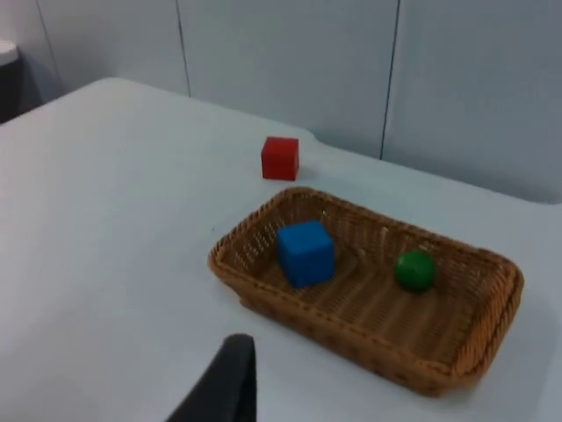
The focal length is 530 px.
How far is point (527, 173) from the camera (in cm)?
76.3
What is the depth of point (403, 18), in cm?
73.2
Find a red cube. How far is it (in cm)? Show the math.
Position in the image: (279, 153)
Edge pixels: (278, 178), (281, 137)
Size in the image = √((281 - 278)² + (178 - 137)²) = 41 px
Physical size ≈ 6.2 cm
Depth = focal length × physical size / size in the image = 530 × 6.2 / 41 = 80.1 cm
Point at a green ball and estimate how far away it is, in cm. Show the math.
Position in the image: (414, 268)
Edge pixels: (394, 271), (435, 271)
Size in the image = 435 - 394 = 41 px
Physical size ≈ 4.2 cm
Depth = focal length × physical size / size in the image = 530 × 4.2 / 41 = 54.3 cm
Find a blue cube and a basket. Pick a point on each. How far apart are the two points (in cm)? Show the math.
Blue cube: pixel (305, 246), depth ≈ 57.0 cm
Basket: pixel (432, 342), depth ≈ 53.0 cm
Offset across the image ≈ 15.4 cm
Depth offset = 57.0 - 53.0 = 4.0 cm
Straight-line distance = √(offset across the image² + depth offset²) = √(15.4² + 4.0²) = 15.9 cm
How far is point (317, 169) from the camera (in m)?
0.822
